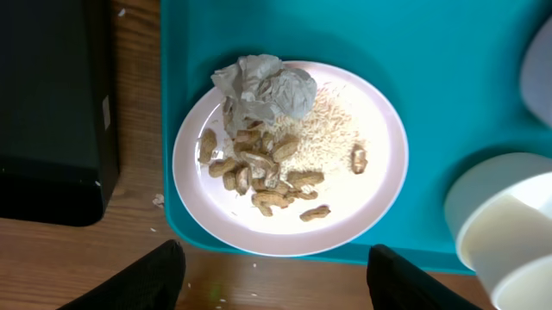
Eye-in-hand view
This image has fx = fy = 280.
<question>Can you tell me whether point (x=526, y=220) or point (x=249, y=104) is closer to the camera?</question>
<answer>Point (x=249, y=104).</answer>
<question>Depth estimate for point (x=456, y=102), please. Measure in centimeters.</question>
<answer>21.9 centimeters.</answer>
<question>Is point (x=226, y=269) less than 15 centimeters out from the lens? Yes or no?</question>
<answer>No.</answer>
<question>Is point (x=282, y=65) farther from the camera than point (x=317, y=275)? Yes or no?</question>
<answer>No.</answer>
